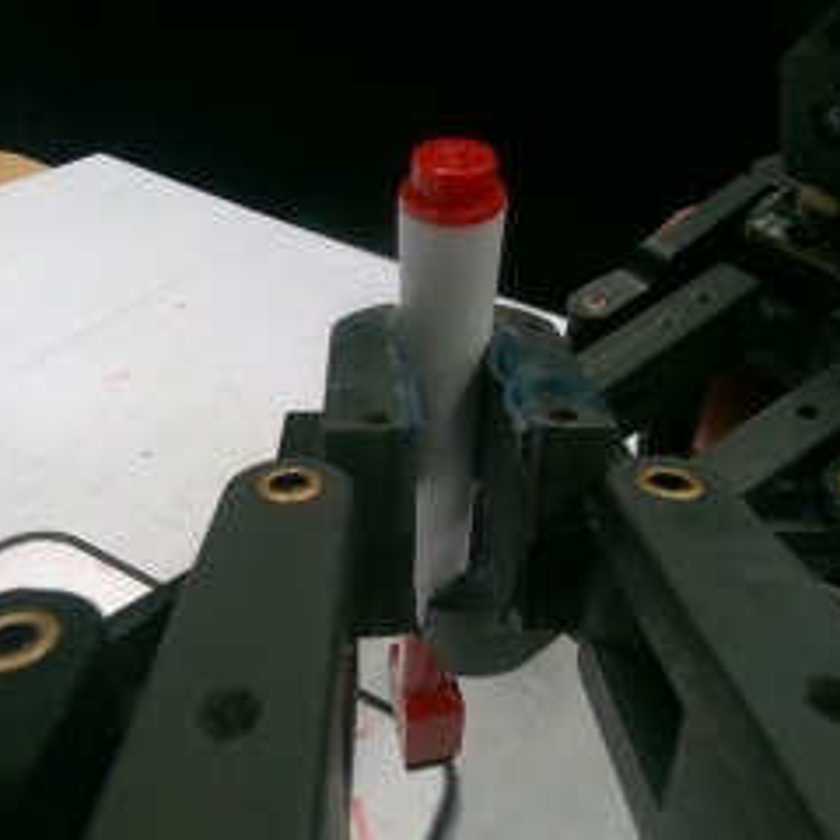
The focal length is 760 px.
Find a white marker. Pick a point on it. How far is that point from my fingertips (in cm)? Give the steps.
Where the fingertips would meet: at (429, 387), depth ≈ 10.8 cm
White marker: at (453, 201), depth ≈ 8.9 cm
Ahead = object depth − fingertip depth = 8.9 − 10.8 = -1.9 cm
Right of the fingertips ≈ 0.2 cm
Down from the fingertips ≈ -2.1 cm
Distance = √(ahead² + right² + down²) = √((-1.9)² + 0.2² + (-2.1)²) = 2.8 cm
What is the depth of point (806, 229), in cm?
16.0
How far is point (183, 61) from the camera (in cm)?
85.9
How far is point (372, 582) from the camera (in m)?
0.085
